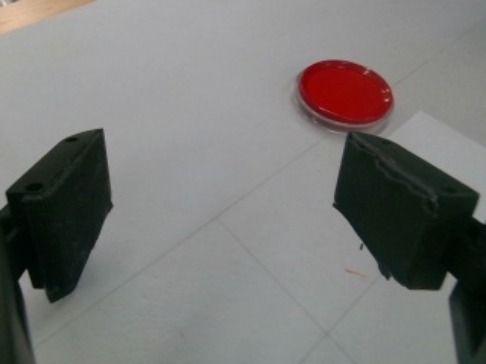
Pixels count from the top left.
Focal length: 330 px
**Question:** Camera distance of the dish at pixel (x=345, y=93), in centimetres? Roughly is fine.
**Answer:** 27 cm.

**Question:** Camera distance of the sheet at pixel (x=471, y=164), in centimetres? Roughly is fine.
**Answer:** 25 cm.

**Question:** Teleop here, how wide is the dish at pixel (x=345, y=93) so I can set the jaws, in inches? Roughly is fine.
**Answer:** About 3 in, judging by the image.

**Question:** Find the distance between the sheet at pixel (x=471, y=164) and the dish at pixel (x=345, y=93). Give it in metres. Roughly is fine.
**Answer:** Straight line: 0.11 m.

